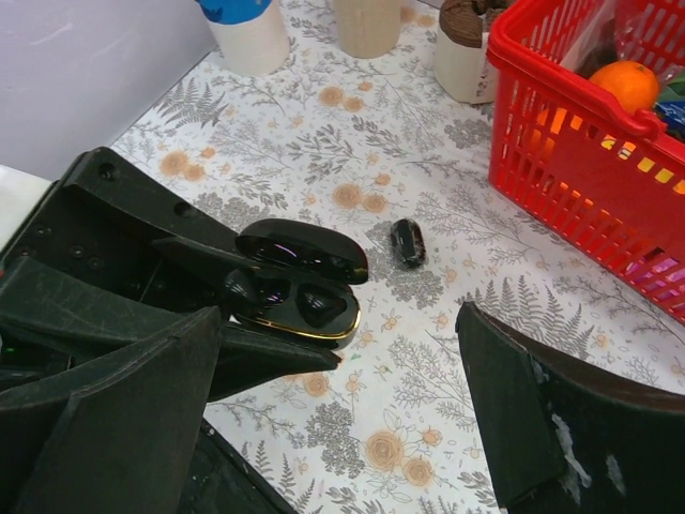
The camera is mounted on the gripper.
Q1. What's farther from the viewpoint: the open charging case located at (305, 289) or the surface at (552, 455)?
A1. the open charging case located at (305, 289)

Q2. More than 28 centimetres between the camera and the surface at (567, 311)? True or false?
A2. true

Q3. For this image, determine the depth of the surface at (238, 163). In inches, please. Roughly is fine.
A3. ~25 inches

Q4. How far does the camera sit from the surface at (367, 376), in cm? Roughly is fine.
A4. ~49 centimetres

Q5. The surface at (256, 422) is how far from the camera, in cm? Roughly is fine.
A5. ~49 centimetres

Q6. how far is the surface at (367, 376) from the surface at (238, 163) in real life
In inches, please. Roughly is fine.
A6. ~14 inches

